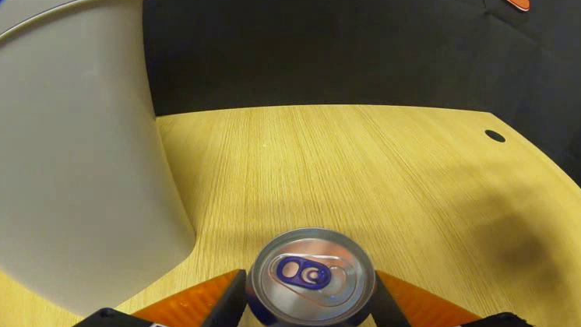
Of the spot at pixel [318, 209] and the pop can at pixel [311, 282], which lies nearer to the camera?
the pop can at pixel [311, 282]
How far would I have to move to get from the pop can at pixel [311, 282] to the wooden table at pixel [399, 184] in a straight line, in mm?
260 mm
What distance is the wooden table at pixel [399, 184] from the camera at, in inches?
12.8 in
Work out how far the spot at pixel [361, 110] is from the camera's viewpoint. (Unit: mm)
503 mm
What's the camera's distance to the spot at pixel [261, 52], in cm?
39.5 cm
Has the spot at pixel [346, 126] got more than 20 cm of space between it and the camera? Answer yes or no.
yes
